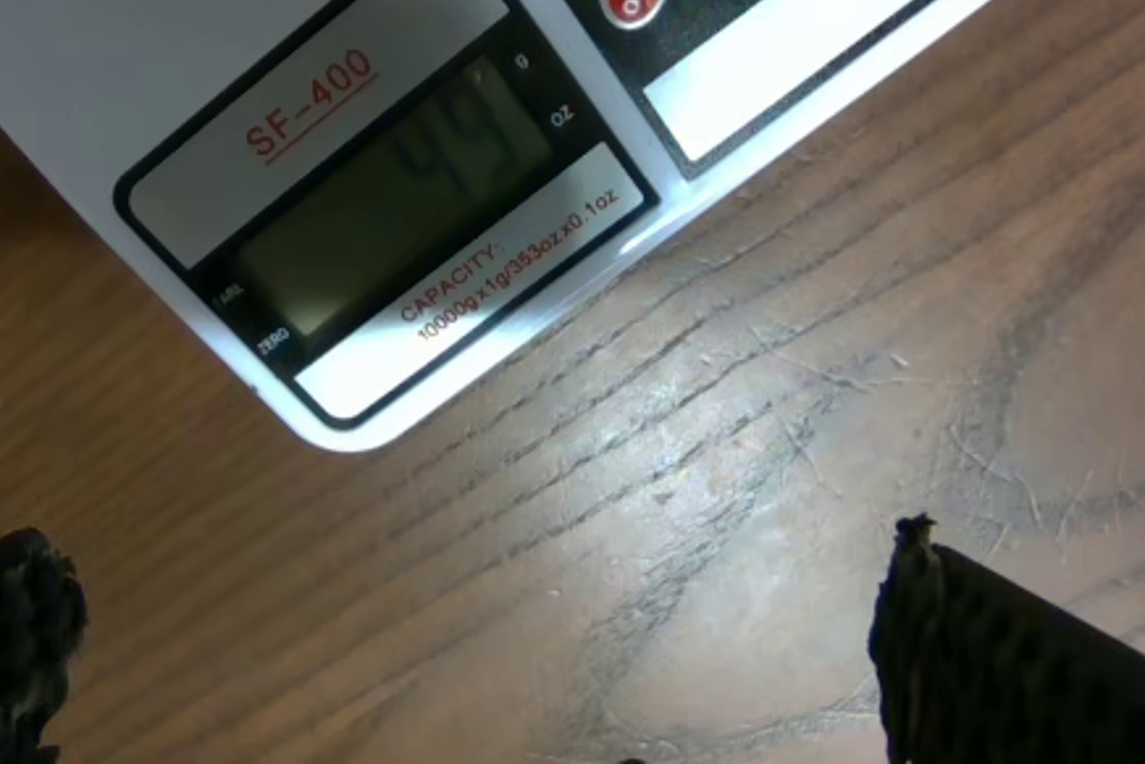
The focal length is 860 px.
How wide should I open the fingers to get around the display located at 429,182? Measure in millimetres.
19 millimetres.
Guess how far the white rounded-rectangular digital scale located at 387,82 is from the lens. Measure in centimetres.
13.0 centimetres.
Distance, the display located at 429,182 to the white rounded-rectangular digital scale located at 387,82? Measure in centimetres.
1.7 centimetres.
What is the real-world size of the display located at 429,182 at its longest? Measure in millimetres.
51 millimetres.
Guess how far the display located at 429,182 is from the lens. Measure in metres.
0.136 metres.
